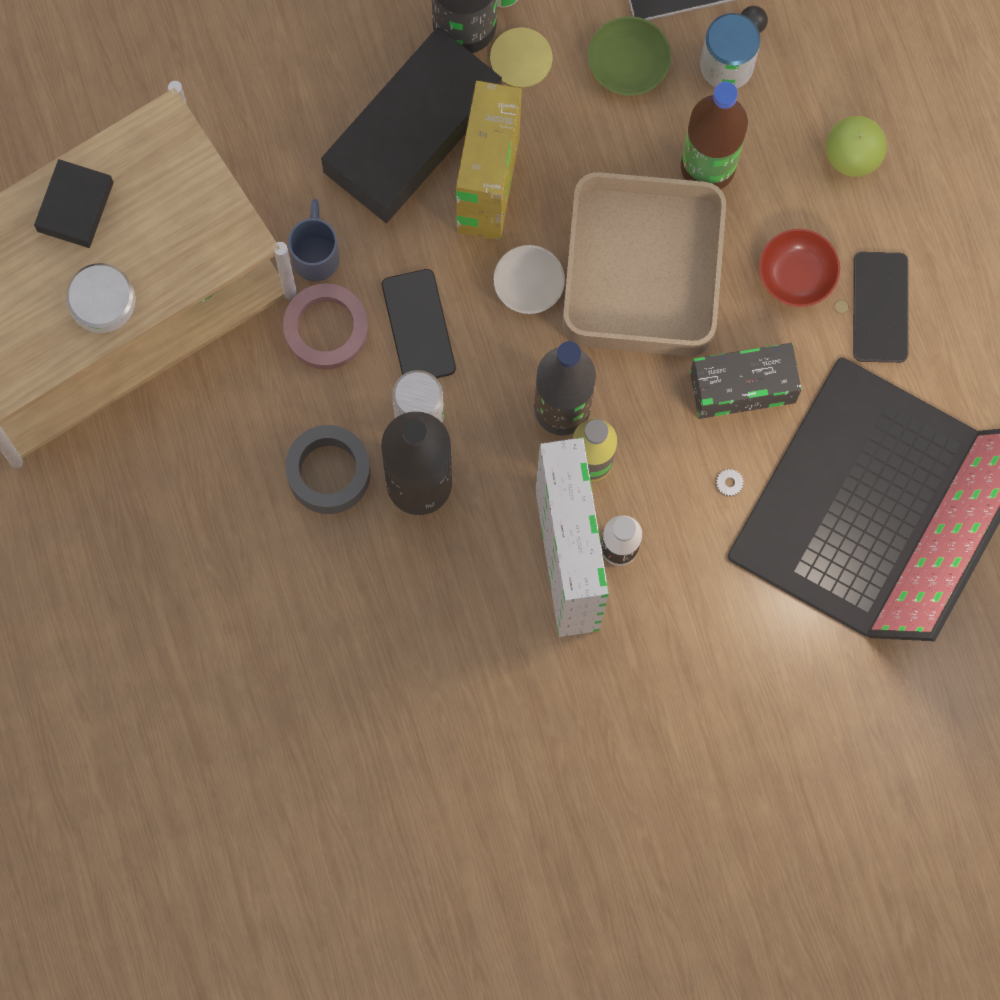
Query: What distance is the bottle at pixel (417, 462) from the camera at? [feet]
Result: 12.6
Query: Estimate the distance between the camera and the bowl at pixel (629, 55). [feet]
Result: 13.8
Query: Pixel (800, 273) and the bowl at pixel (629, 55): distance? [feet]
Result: 1.3
